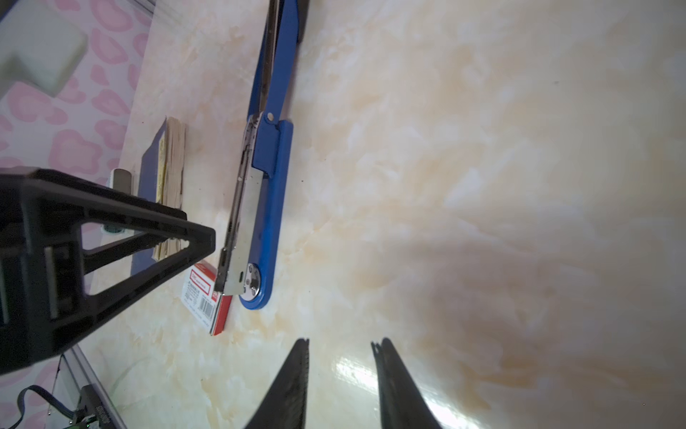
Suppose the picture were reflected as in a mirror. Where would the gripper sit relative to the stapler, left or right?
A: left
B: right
A
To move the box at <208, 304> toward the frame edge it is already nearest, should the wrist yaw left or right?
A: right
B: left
A
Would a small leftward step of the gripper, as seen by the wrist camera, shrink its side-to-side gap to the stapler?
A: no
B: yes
B
